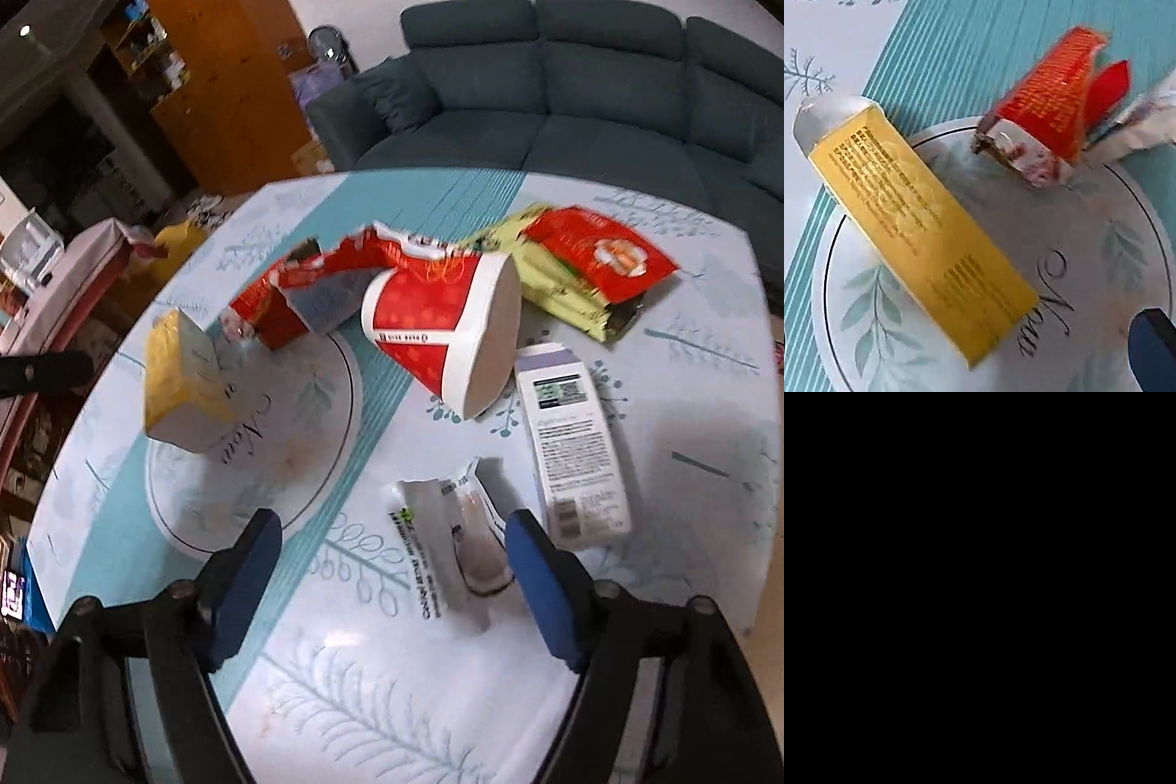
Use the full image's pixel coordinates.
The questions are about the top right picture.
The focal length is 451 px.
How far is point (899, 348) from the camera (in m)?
0.212
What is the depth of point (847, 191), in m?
0.183
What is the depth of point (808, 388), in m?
0.201
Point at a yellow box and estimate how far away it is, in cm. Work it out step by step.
Position in the image: (917, 229)
Opposite edges: (873, 246), (944, 188)
Span in pixels = √((944 - 873)² + (246 - 188)²) = 92 px
Physical span ≈ 3.8 cm
Distance = focal length × physical span / span in pixels = 451 × 3.8 / 92 = 18.6 cm
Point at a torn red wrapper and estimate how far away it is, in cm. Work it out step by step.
Position in the image: (1046, 113)
Opposite edges: (1022, 79), (1090, 127)
Span in pixels = √((1090 - 1022)² + (127 - 79)²) = 83 px
Physical span ≈ 4.2 cm
Distance = focal length × physical span / span in pixels = 451 × 4.2 / 83 = 22.8 cm
